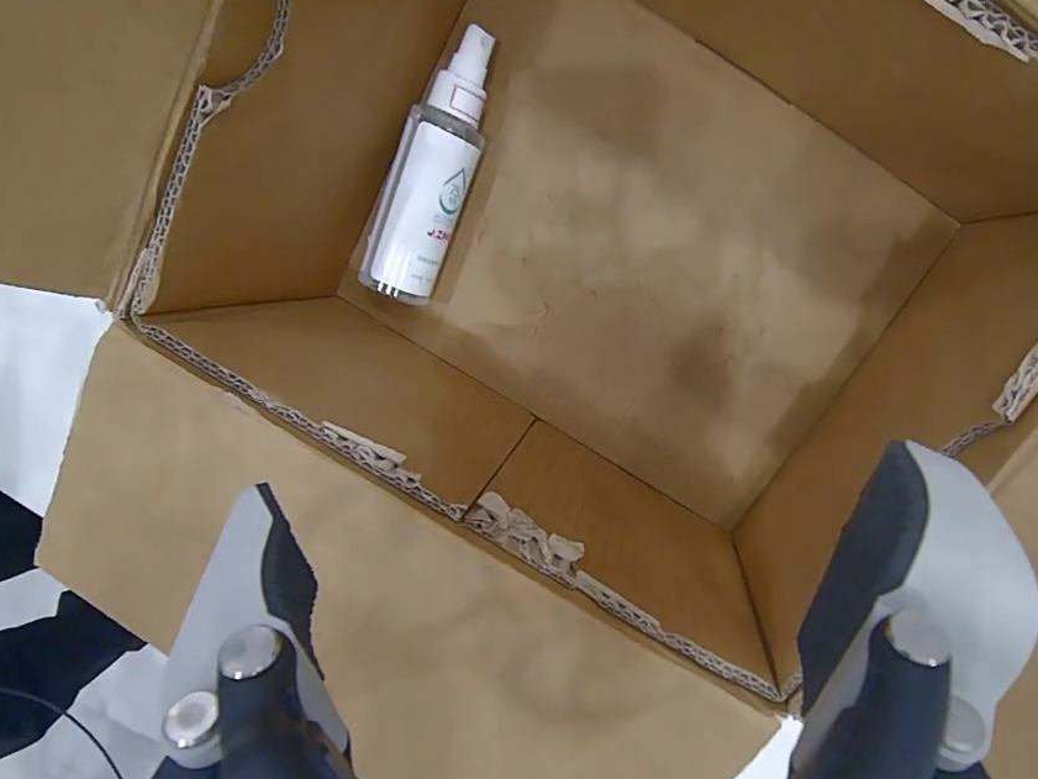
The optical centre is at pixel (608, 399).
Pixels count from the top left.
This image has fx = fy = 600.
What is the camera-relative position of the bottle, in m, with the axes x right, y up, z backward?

[-0.089, 0.119, -0.308]

